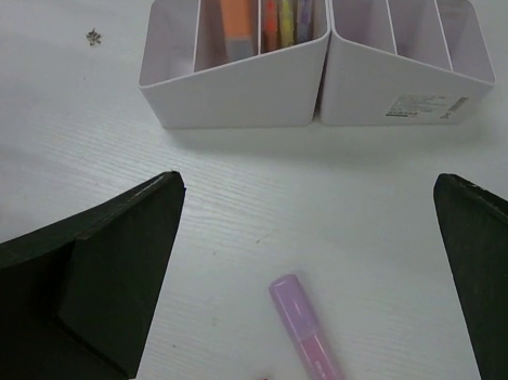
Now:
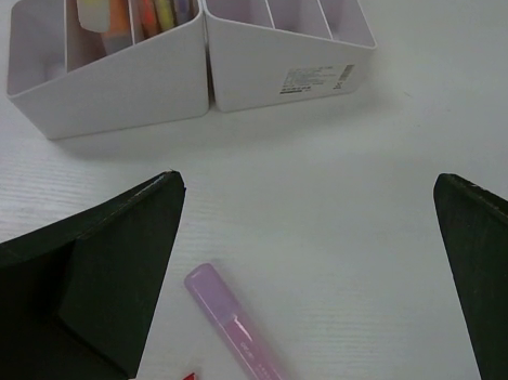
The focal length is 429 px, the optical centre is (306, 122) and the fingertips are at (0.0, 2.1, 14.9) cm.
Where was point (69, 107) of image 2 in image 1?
[188, 102]
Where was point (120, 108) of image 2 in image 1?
[232, 109]
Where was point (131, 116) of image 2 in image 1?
[239, 117]
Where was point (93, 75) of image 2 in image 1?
[215, 77]
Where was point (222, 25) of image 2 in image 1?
[346, 46]
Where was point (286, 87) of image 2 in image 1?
[393, 110]
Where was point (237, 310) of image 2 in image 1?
[315, 325]
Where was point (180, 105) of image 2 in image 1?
[286, 113]
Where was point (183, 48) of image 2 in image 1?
[303, 63]
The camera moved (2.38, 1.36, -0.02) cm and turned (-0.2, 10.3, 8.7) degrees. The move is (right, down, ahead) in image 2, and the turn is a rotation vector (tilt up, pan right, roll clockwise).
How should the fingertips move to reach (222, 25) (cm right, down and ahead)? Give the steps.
Same point in image 1: (346, 46)
Lens distortion: small
Without the rotation = (346, 46) rotated by (0.2, -10.3, -8.7) degrees = (257, 45)
Parallax in x = 257 - 222 = 35 px
Pixels from centre = 257 - 306 = -49 px
Depth = (focal length * move right - pixels from centre * move ahead) / parallax = (429 * 2.38 - (-49) * (-0.02)) / 35 = (1021.02 - 0.98) / 35 = 1020.04 / 35 = 29.1 cm
Right of the camera = (x - centre x) * depth / focal length = (222 - 306) * 29.1 / 429 = -5.7 cm
Down from the camera = (y - centre y) * depth / focal length = (25 - 122) * 29.1 / 429 = -6.6 cm
From the fingertips = (right, down, depth) - fingertips = (-5.7, -6.6, 29.1) - (0.0, 2.1, 14.9) = (-5.7, -8.7, 14.2) cm
Between the fingers? no
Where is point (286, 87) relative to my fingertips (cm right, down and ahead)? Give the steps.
Same point in image 1: (393, 110)
Lens distortion: small
Without the rotation = (393, 110) rotated by (0.2, -10.3, -8.7) degrees = (312, 102)
Parallax in x = 312 - 286 = 26 px
Pixels from centre = 312 - 306 = 6 px
Depth = (focal length * move right - pixels from centre * move ahead) / parallax = (429 * 2.38 - 6 * (-0.02)) / 26 = (1021.02 - (-0.12)) / 26 = 1021.14 / 26 = 39.3 cm
Right of the camera = (x - centre x) * depth / focal length = (286 - 306) * 39.3 / 429 = -1.8 cm
Down from the camera = (y - centre y) * depth / focal length = (87 - 122) * 39.3 / 429 = -3.2 cm
From the fingertips = (right, down, depth) - fingertips = (-1.8, -3.2, 39.3) - (0.0, 2.1, 14.9) = (-1.8, -5.3, 24.4) cm
Between the fingers? no
